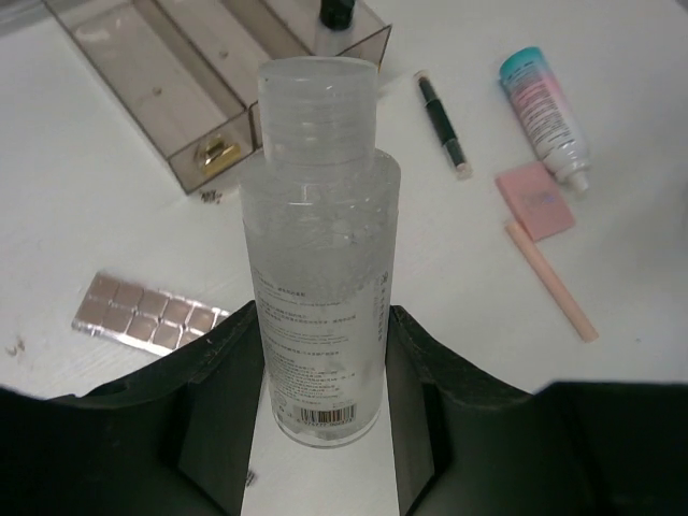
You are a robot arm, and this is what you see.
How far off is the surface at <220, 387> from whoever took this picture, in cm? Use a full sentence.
The surface at <220, 387> lies at roughly 9.4 cm from the camera.
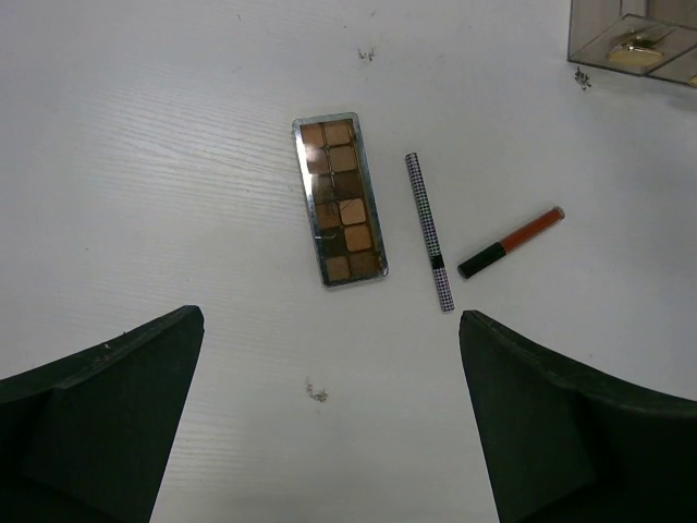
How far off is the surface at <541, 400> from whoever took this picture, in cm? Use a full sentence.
The surface at <541, 400> lies at roughly 8.6 cm from the camera.
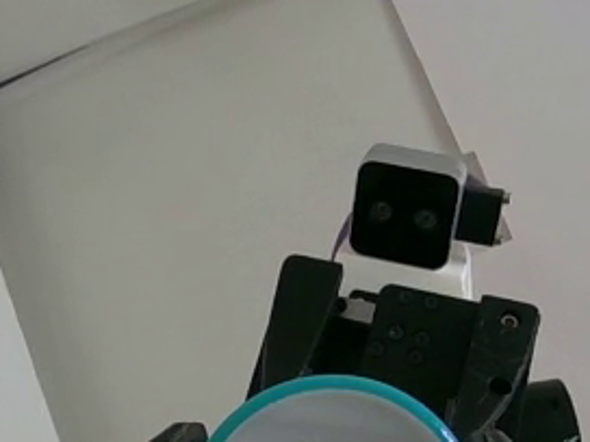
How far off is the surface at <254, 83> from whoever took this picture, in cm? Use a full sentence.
The surface at <254, 83> lies at roughly 87.7 cm from the camera.
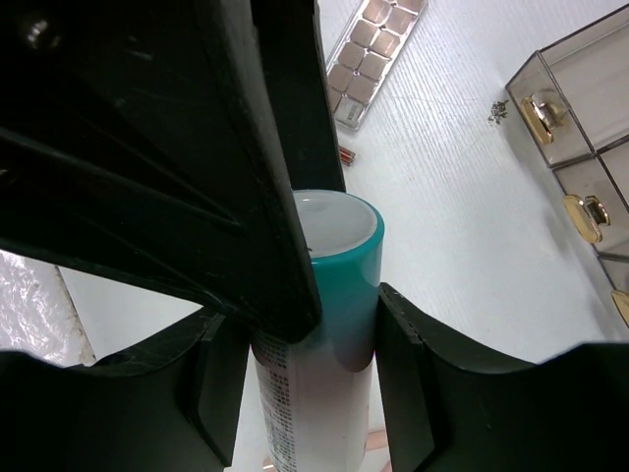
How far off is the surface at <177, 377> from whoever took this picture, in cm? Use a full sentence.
The surface at <177, 377> lies at roughly 6.8 cm from the camera.
